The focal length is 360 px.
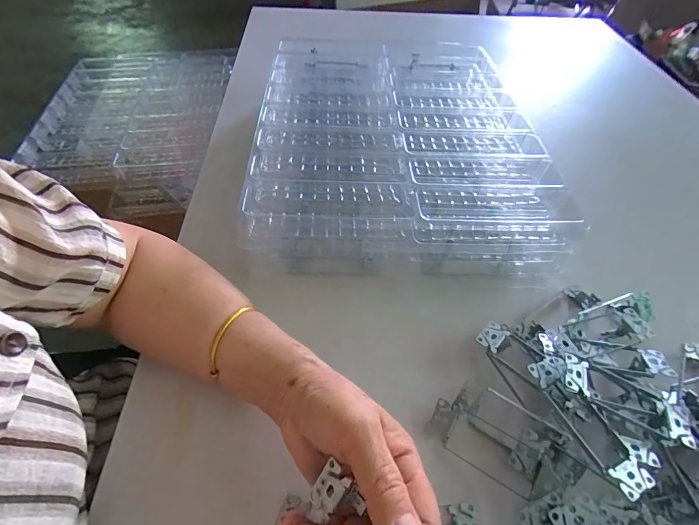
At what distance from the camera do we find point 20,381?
18.6 centimetres

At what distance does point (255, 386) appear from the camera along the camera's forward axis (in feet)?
0.91

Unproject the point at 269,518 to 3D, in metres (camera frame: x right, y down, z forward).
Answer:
(-0.060, 0.191, 0.269)

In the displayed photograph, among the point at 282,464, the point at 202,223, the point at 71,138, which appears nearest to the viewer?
the point at 282,464

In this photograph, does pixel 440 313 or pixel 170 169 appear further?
pixel 170 169

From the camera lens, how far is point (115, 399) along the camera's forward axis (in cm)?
35.0

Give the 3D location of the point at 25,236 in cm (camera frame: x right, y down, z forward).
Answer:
(-20.1, -1.6, 22.4)

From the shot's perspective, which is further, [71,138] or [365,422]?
[71,138]

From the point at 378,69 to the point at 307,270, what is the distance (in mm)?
362

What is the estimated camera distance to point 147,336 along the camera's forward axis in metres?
0.31

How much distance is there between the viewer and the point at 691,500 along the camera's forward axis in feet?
0.91

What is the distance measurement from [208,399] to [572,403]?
1.014ft

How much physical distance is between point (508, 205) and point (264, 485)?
1.174 ft

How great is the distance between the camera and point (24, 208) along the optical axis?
221 millimetres

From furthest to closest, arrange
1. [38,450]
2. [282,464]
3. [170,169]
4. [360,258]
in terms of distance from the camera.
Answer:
[170,169] → [360,258] → [282,464] → [38,450]

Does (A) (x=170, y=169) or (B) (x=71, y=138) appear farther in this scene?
(B) (x=71, y=138)

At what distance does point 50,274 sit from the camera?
0.759 feet

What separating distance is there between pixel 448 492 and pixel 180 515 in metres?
0.20

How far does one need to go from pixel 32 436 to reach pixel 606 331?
0.46 metres

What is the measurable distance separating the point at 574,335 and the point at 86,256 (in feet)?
1.39

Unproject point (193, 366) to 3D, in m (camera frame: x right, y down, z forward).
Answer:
(-0.130, 0.086, 0.300)

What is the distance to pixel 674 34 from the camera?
1.56 meters

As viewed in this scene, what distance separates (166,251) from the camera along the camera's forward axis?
33.2 centimetres
